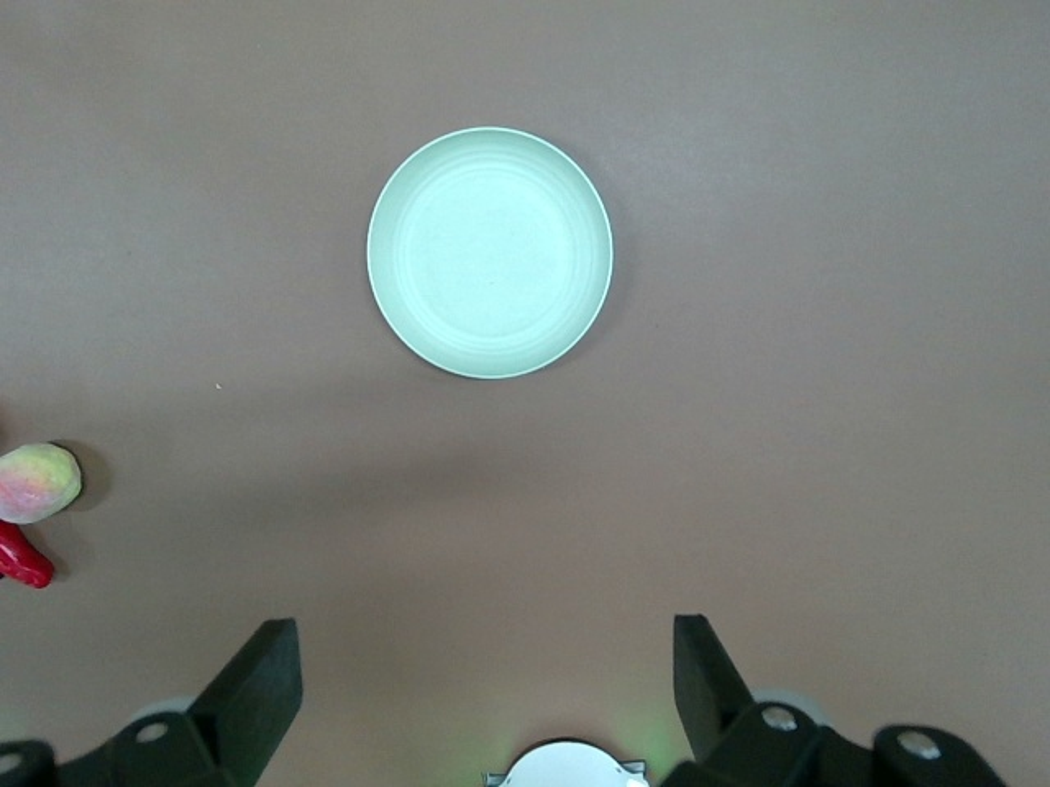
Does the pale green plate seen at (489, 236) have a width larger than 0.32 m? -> No
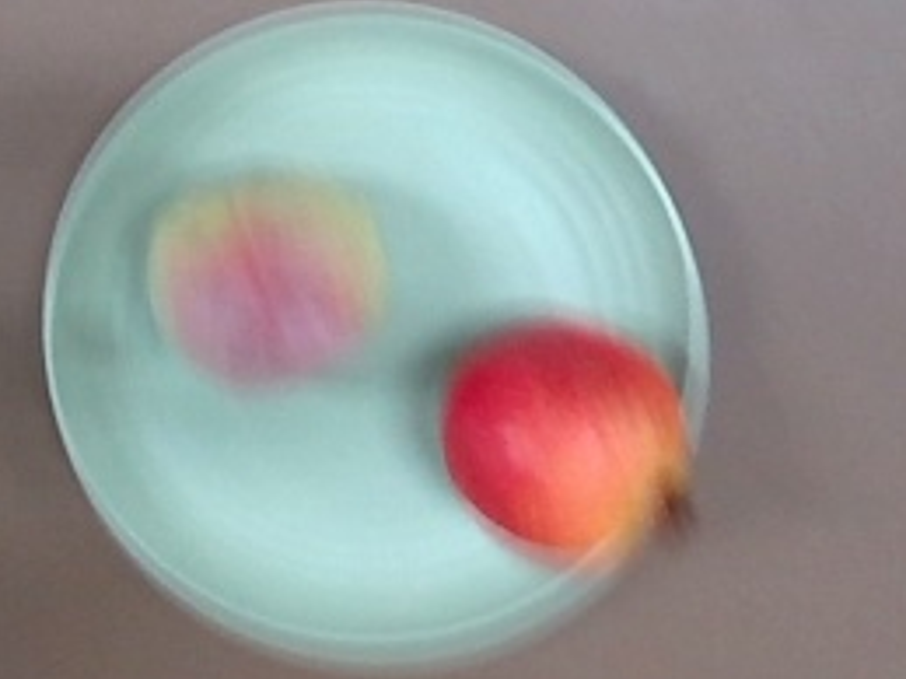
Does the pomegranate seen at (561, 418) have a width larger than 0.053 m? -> Yes
